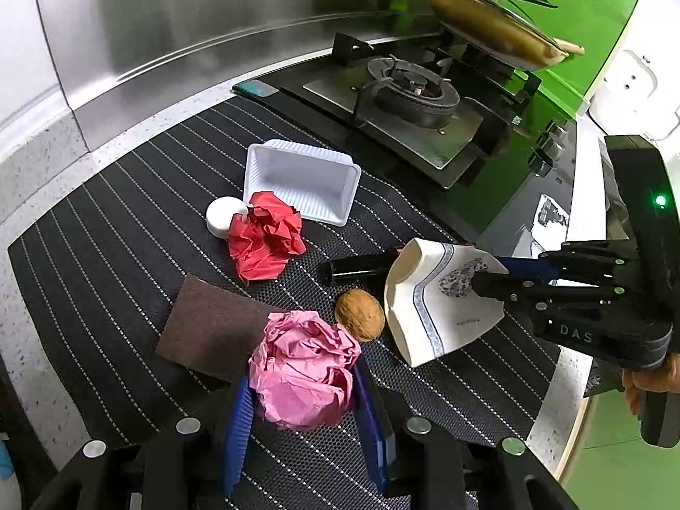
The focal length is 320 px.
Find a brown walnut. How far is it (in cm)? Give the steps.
Location: (360, 315)
Edge pixels: (339, 294), (381, 333)
Span in the image = √((381 - 339)² + (333 - 294)²) = 57 px
True span ≈ 3.8 cm
Distance from the camera = focal length × true span / span in the image = 320 × 3.8 / 57 = 21.3 cm
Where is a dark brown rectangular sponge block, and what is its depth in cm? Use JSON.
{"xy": [211, 323], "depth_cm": 17.0}
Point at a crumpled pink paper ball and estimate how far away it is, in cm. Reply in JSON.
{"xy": [303, 376], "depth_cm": 10.4}
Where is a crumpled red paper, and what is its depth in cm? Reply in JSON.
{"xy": [266, 242], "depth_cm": 20.3}
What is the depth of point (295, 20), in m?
0.340
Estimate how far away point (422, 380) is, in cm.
20.1
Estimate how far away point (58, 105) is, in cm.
20.6
